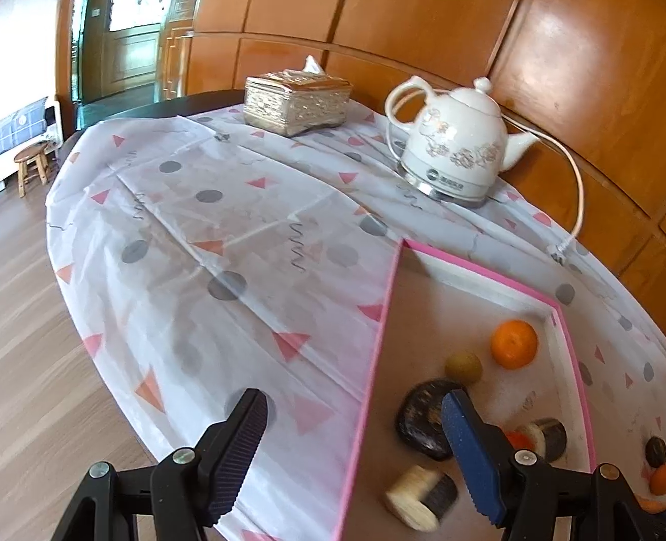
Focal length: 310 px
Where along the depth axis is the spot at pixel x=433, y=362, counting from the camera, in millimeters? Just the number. 213
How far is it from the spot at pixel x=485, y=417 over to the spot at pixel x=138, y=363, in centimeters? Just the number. 25.1
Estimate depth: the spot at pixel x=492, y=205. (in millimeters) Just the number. 470
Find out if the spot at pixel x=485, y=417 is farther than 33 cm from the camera no
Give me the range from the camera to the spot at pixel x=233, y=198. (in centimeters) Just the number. 32.3
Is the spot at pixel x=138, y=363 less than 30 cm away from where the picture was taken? yes
